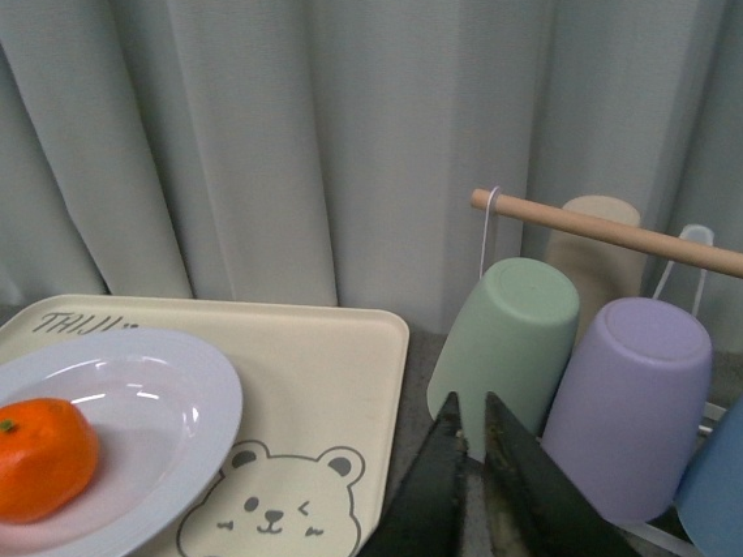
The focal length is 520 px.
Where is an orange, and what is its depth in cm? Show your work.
Position in the image: (47, 438)
Endpoints: (49, 398), (49, 513)
Span in pixels = 513 - 398 = 115 px
True span ≈ 7.0 cm
Depth = focal length × true span / span in pixels = 520 × 7.0 / 115 = 31.7 cm
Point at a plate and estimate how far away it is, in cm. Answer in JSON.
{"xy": [158, 393], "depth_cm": 42.1}
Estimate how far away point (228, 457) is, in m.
0.37
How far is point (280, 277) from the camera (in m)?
0.49
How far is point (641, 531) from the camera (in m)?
0.32
